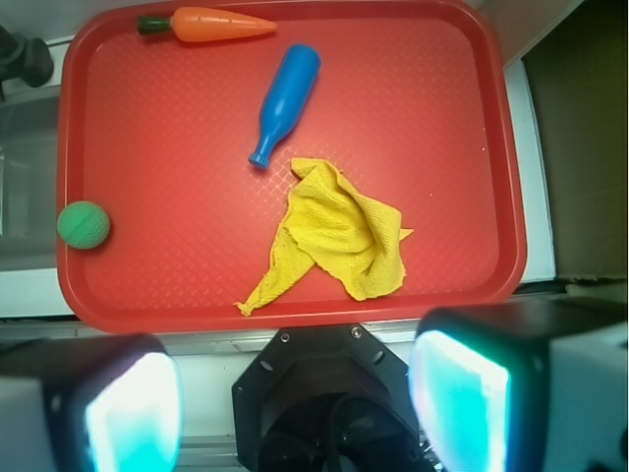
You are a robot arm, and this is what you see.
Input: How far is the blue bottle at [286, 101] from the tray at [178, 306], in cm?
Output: My estimate is 20.2 cm.
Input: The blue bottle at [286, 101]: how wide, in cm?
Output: About 3.4 cm across.
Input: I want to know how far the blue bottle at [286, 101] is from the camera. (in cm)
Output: Approximately 27.4 cm.
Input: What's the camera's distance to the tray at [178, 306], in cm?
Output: It's 28.6 cm away.
